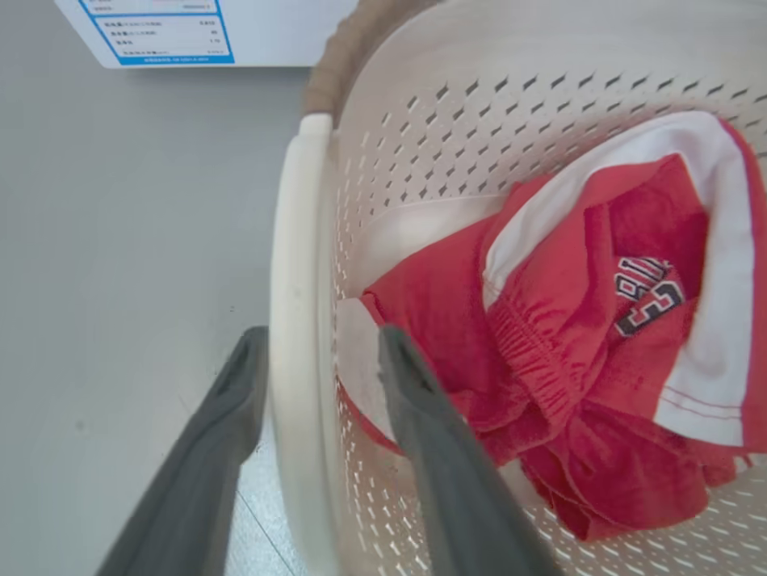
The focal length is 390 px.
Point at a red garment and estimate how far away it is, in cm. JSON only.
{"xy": [567, 338], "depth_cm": 15.6}
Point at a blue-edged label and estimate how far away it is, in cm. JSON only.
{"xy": [163, 31], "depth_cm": 20.7}
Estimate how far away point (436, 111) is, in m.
0.167
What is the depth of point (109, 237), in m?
0.237
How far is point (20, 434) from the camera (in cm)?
22.0
